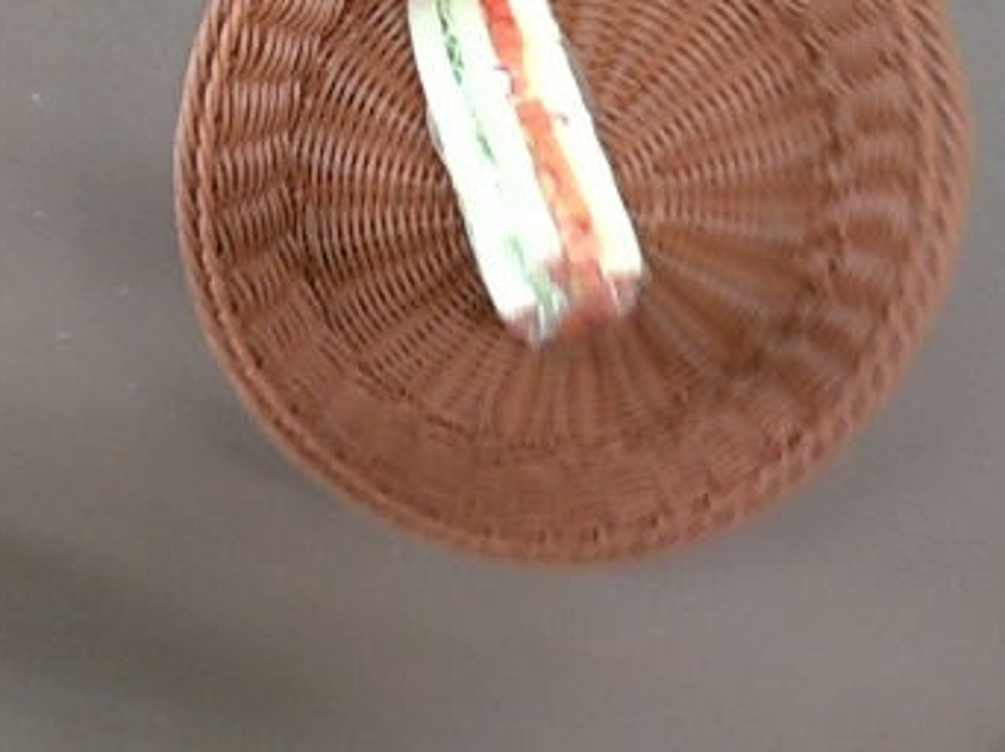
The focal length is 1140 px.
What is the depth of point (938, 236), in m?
0.427
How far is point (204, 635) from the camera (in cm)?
56.9
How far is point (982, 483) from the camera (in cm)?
52.0
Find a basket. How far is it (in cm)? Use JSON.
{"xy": [310, 254], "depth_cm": 48.4}
